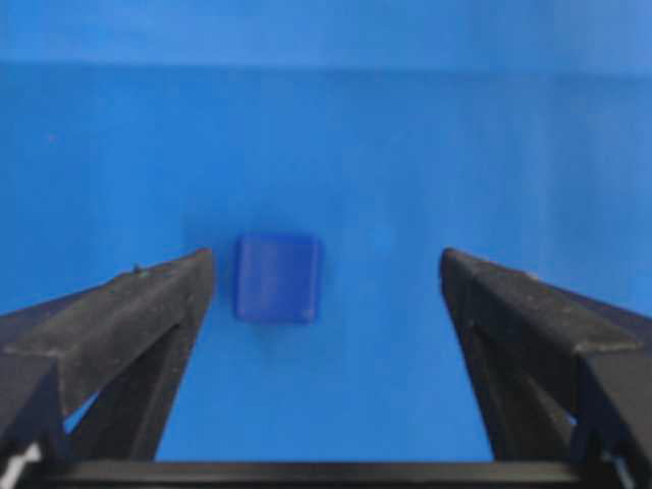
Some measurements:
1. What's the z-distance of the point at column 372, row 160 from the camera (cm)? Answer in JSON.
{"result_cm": 34.1}
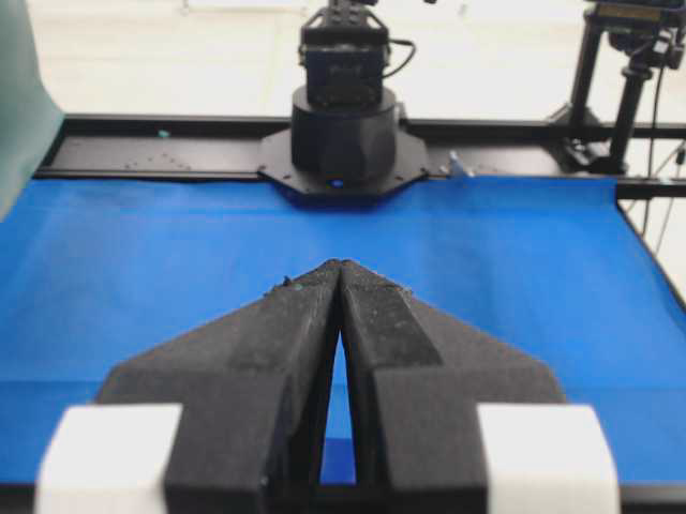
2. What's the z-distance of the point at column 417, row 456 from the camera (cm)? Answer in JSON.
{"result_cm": 7.9}
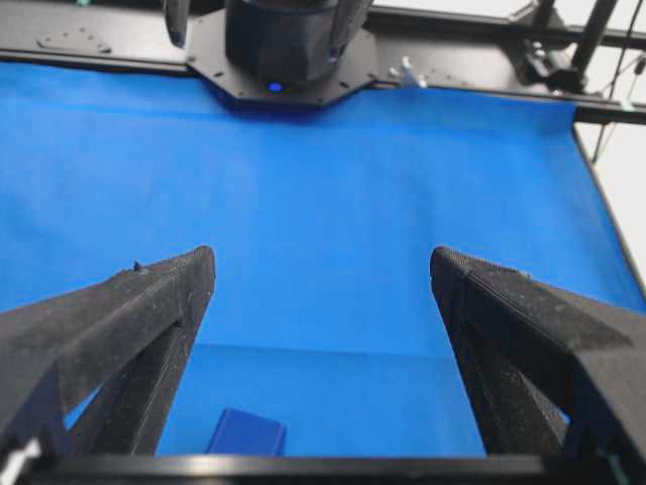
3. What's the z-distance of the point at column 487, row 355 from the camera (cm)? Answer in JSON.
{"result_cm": 13.6}
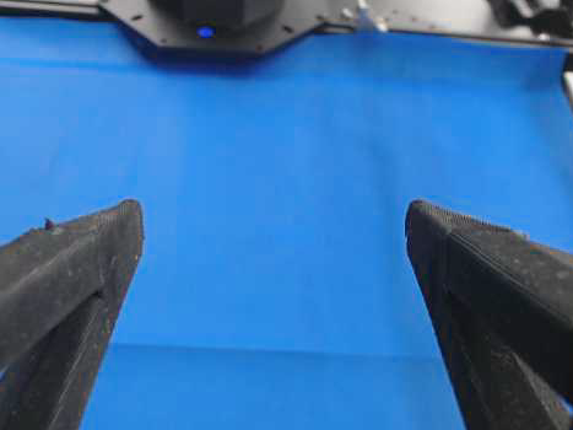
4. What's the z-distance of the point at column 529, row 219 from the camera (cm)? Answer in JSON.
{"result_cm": 57.9}
